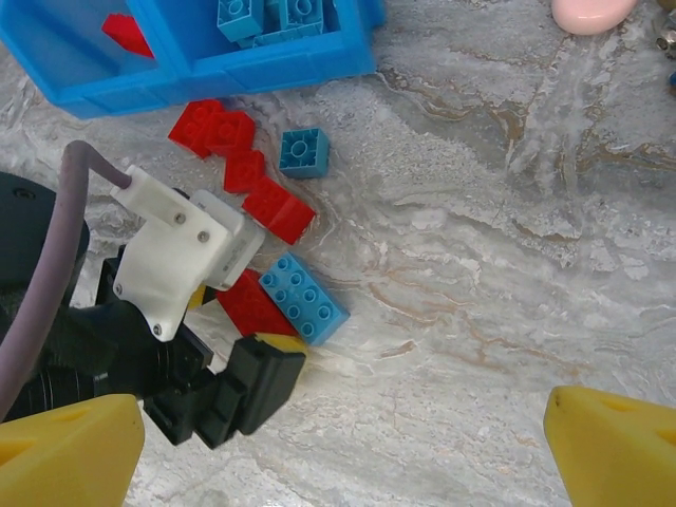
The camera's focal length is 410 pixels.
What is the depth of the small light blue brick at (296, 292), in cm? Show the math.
Actual span ≈ 6.5 cm
Edge pixels: (273, 266), (332, 333)
Span in pixels = √((332 − 273)² + (333 − 266)²) = 89 px
Distance = focal length × actual span / span in pixels = 410 × 6.5 / 89 = 29.9 cm
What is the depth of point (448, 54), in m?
0.310
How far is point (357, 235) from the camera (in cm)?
30.4
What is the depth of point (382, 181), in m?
0.306
